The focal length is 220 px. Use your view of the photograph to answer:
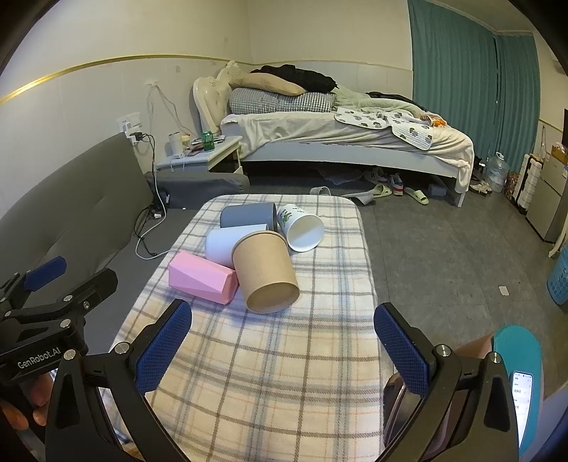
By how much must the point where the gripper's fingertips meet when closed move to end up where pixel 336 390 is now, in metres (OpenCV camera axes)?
(0.060, 0.140, 0.077)

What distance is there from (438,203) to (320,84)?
1359 millimetres

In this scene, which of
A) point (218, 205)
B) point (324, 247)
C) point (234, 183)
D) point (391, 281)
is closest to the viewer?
point (324, 247)

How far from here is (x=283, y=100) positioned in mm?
1449

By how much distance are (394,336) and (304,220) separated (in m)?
0.30

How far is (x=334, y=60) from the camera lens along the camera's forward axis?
2.07m

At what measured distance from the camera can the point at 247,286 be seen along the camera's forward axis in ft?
0.89

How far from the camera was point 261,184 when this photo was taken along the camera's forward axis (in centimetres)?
179.5

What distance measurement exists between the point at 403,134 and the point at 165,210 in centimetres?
151.9

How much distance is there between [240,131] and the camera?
57.67 inches

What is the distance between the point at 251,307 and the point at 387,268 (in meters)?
0.93

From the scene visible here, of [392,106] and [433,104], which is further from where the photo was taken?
[433,104]

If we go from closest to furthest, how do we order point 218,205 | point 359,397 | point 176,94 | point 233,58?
point 359,397 → point 218,205 → point 176,94 → point 233,58

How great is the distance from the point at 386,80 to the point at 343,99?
3.792 feet

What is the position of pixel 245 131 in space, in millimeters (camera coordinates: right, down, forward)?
(-276, -780, 1453)

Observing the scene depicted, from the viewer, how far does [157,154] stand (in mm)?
1122

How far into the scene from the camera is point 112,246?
722 mm

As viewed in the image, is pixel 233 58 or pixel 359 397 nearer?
pixel 359 397

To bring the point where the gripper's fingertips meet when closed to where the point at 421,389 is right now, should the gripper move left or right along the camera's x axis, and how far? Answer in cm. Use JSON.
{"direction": "right", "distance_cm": 4.9}

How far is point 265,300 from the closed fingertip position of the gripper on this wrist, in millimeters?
152

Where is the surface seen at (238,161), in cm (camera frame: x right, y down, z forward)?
(-33.0, -56.0, 151.5)

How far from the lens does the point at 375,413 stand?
0.17 meters

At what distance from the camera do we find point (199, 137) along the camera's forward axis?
1.50 metres

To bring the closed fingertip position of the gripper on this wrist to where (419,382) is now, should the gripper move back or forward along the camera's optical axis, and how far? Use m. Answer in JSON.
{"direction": "back", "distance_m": 0.073}

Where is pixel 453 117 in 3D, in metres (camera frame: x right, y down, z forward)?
(2.461, -1.744, 2.076)

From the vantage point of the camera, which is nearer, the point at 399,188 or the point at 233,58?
the point at 399,188

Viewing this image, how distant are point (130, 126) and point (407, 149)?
1.73m
